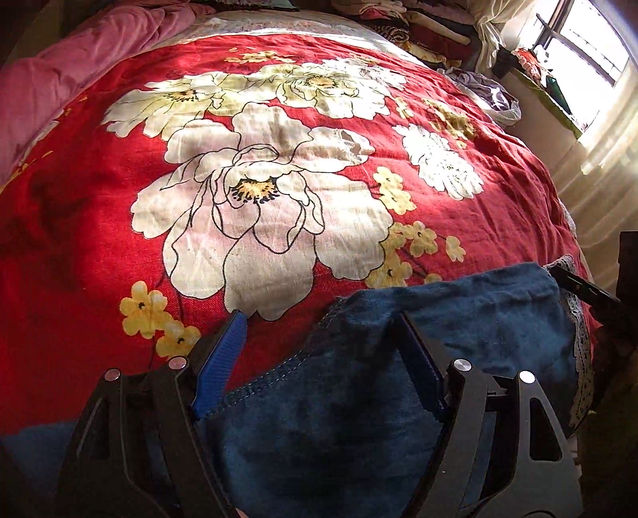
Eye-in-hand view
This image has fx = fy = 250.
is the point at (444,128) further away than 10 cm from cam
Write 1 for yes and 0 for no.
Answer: 1
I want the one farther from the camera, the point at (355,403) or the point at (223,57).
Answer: the point at (223,57)
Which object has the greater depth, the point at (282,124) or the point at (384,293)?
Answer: the point at (282,124)
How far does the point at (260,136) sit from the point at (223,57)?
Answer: 23.8 cm
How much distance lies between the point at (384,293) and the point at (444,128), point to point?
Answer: 27.6 cm
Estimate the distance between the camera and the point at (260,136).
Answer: 16.3 cm
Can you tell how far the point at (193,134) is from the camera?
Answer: 14.9 cm
